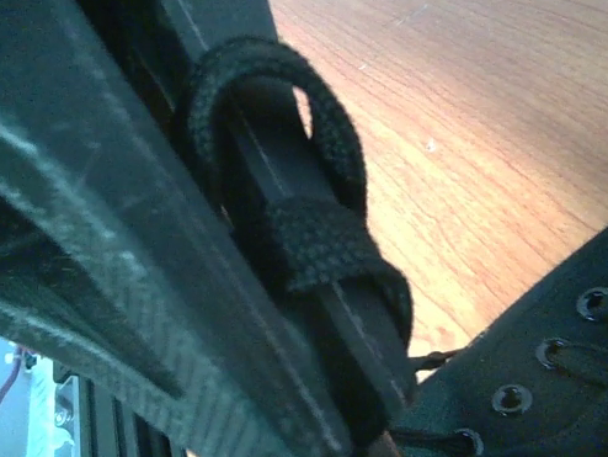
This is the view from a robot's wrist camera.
What is the depth value of the surface at column 12, row 455, in cm? Use a full sentence.
The camera is separated from the surface at column 12, row 455 by 39.6cm.

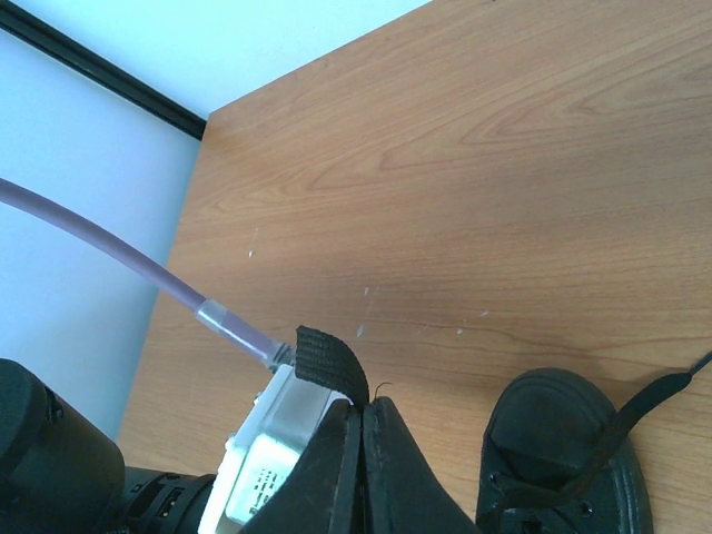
What is the depth value of the surface at column 83, row 317, in cm? Use a full sentence.
The camera is separated from the surface at column 83, row 317 by 65.4cm.

